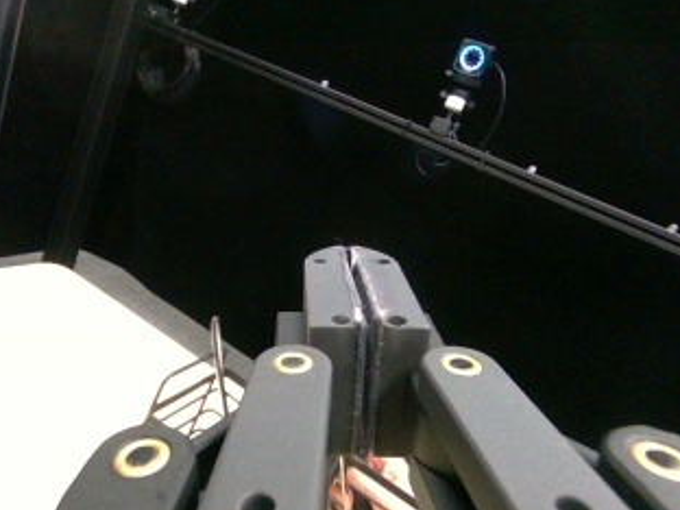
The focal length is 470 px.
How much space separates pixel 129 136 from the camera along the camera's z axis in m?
1.569

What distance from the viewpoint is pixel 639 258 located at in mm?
1098

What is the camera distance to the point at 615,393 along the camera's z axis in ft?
3.774

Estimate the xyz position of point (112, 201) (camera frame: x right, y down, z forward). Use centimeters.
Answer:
(-81.2, -19.0, 162.5)

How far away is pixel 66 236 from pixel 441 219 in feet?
4.018

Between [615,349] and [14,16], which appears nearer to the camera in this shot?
[615,349]

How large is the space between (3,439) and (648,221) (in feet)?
3.859

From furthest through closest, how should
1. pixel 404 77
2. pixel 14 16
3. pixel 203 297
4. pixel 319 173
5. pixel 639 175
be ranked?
pixel 14 16 > pixel 203 297 > pixel 319 173 > pixel 404 77 > pixel 639 175

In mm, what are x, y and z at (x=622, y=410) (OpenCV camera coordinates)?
(657, 365, 1151)

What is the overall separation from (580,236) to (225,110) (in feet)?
3.404

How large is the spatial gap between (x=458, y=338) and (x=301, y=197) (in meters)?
0.583

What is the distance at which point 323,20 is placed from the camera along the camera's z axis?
1.293 metres

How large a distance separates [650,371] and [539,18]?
33.45 inches

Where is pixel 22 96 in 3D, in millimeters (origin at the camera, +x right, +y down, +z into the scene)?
(-901, -450, 1272)

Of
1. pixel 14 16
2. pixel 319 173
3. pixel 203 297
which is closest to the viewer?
pixel 319 173

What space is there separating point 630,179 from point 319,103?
784 mm

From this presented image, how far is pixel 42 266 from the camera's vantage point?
22.59 inches

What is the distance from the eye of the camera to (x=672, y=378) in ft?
3.640

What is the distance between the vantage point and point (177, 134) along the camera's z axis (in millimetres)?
1504

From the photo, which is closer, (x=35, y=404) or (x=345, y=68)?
(x=35, y=404)

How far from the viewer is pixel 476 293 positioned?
1231 millimetres

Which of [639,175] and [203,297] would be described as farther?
[203,297]

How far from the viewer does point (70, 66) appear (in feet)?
4.414
